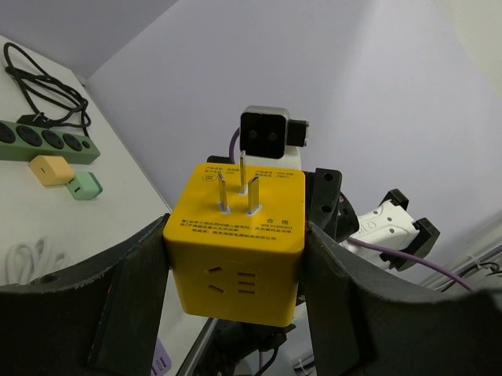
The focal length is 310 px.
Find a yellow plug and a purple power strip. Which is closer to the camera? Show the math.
Yellow plug: at (234, 231), depth: about 13.0 cm
Purple power strip: at (161, 364), depth: about 37.4 cm
Compare the depths: 13.0 < 37.4
Answer: yellow plug
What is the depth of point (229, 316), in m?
0.15
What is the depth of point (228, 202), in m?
0.14
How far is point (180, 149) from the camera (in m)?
0.85
